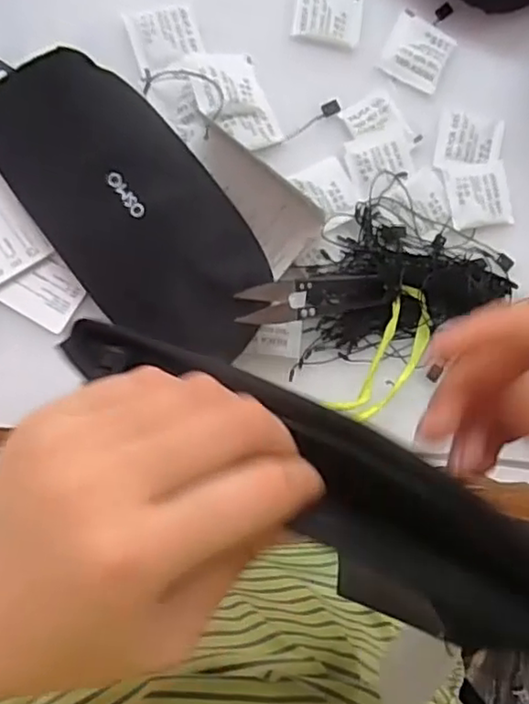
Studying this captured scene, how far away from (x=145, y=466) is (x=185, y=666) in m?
0.162

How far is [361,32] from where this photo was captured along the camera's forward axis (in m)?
0.399

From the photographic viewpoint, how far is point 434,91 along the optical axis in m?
0.400

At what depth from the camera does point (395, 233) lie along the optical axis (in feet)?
1.246

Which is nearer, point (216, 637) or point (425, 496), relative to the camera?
point (425, 496)

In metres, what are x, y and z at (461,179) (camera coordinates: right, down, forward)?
(0.120, -0.105, 0.391)

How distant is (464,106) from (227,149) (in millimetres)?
150

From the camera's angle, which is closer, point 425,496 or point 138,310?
point 425,496

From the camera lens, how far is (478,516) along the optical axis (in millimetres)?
183

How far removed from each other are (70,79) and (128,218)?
0.247ft

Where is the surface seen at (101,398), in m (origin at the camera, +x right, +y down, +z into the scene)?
(-0.046, 0.013, 0.182)

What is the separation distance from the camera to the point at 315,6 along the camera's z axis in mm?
396

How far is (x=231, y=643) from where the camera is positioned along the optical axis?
0.984 feet

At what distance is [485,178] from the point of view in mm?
395

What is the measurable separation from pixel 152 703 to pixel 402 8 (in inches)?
15.92

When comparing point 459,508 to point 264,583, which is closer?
point 459,508

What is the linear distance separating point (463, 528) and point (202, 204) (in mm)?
213

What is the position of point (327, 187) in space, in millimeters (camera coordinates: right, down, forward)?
(38, -97, 385)

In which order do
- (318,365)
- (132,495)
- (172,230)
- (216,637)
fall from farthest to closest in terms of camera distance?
(318,365) > (172,230) > (216,637) > (132,495)

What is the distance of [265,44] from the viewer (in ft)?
1.306

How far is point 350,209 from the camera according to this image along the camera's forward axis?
1.260 feet

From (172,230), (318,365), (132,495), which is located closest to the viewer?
(132,495)

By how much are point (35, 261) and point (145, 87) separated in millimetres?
119
